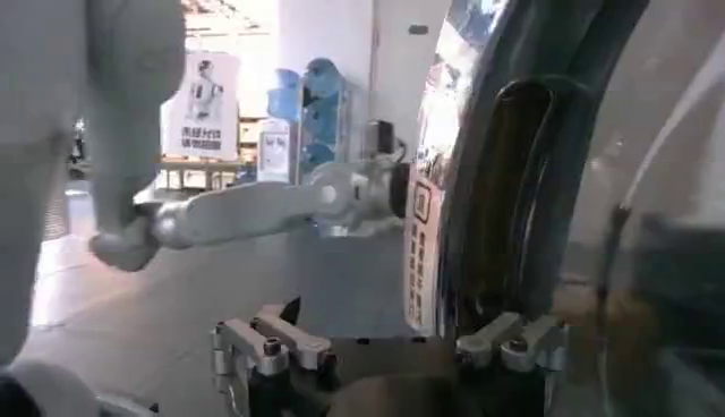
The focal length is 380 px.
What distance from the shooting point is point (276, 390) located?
0.403 feet

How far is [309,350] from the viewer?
0.129m
